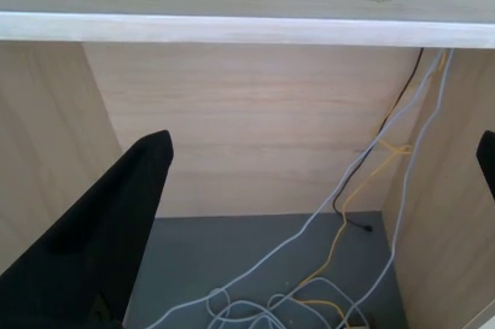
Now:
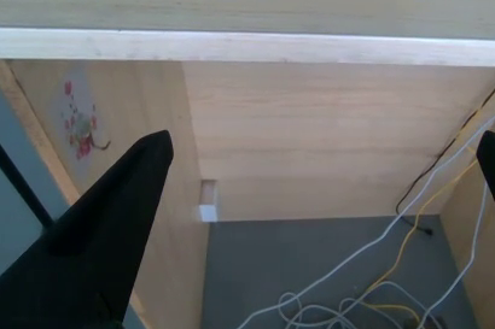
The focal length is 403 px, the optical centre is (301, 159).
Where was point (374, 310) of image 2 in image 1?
[302, 305]
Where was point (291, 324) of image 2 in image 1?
[217, 319]
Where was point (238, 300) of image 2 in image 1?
[167, 294]
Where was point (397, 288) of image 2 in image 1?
[329, 284]
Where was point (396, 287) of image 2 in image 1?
[328, 283]
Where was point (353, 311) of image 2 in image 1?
[280, 307]
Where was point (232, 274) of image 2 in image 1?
[164, 268]
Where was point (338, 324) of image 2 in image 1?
[264, 320]
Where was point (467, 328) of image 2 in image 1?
[396, 324]
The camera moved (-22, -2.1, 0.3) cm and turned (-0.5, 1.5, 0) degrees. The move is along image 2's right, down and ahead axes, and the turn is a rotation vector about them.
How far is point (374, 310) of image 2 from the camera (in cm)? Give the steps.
Same point in image 1: (302, 305)
Lens distortion: small
With the camera's turn undone = (302, 305) rotated by (0.5, -1.5, 0) degrees = (291, 301)
Disparity in x = 291 - 374 = -83 px
Pixels from centre = 291 - 301 = -10 px
Depth = (focal length × move right - pixels from centre × move ahead) / disparity = (403 × (-22) - (-10) × 0.3) / (-83) = (-8866 - (-3)) / (-83) = -8863 / (-83) = 106.8 cm
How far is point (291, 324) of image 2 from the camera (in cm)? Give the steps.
Same point in image 1: (217, 319)
Lens distortion: small
With the camera's turn undone = (217, 319) rotated by (0.5, -1.5, 0) degrees = (206, 316)
Disparity in x = 206 - 291 = -85 px
Pixels from centre = 206 - 301 = -95 px
Depth = (focal length × move right - pixels from centre × move ahead) / disparity = (403 × (-22) - (-95) × 0.3) / (-85) = (-8866 - (-28.5)) / (-85) = -8837.5 / (-85) = 104.0 cm
